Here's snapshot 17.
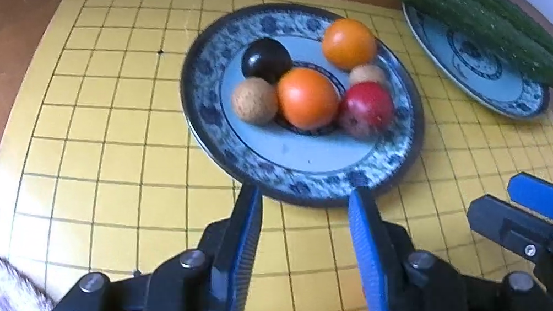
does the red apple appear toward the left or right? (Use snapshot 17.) Right
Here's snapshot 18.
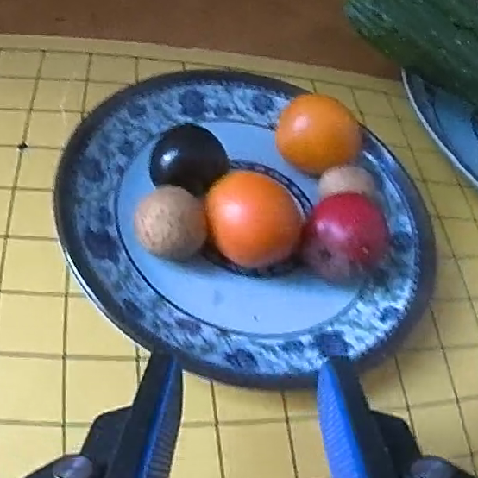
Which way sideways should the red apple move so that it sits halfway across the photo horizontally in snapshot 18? Left
